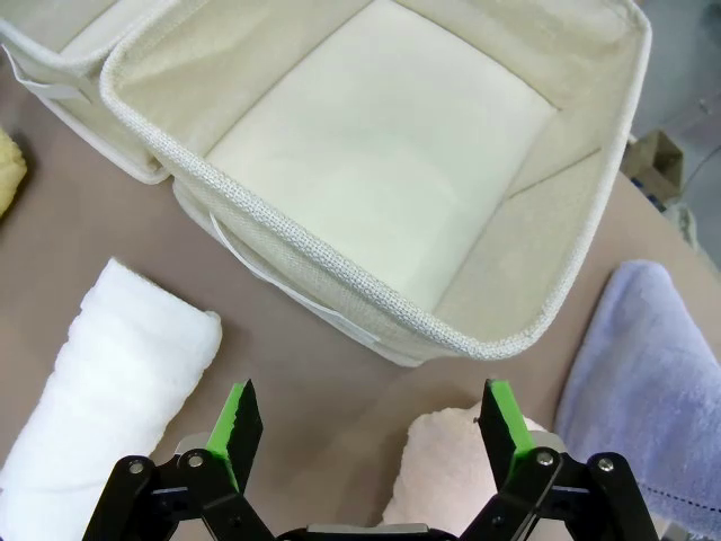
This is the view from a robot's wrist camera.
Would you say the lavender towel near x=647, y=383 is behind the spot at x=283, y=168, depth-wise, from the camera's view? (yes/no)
No.
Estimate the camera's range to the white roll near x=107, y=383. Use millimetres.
178 millimetres.
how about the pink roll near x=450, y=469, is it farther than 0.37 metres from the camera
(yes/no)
No.
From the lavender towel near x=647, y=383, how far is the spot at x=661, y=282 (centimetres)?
11.1 centimetres.
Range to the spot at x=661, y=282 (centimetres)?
26.2 centimetres.
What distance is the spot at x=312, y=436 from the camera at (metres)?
0.256 metres.
